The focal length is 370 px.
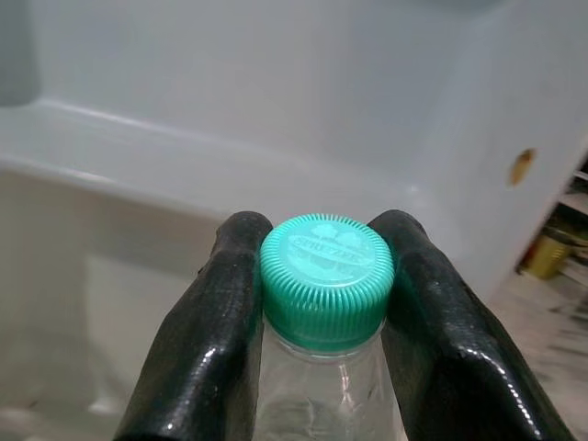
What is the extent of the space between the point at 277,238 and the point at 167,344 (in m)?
0.034

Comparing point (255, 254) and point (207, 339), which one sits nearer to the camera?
point (207, 339)

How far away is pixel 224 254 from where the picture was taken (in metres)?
0.075

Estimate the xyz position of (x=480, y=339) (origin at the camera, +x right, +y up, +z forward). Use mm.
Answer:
(29, -20, 58)

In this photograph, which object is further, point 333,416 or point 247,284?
point 333,416

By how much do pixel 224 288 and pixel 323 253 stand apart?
2.4 cm

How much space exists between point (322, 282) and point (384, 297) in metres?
0.014

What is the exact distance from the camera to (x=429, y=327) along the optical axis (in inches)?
2.45

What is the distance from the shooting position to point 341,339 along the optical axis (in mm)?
77

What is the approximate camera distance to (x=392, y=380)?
0.265 ft

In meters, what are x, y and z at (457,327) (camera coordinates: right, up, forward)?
(0.026, -0.018, 0.060)

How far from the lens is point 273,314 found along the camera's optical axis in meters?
0.078

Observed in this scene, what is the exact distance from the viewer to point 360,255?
0.263 feet

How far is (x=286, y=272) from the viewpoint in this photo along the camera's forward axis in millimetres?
76

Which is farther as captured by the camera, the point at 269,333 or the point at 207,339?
the point at 269,333

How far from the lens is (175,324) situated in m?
0.060

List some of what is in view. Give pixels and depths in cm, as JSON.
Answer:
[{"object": "teal cap", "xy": [326, 277], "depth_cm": 7.5}]

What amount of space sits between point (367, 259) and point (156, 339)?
44 mm
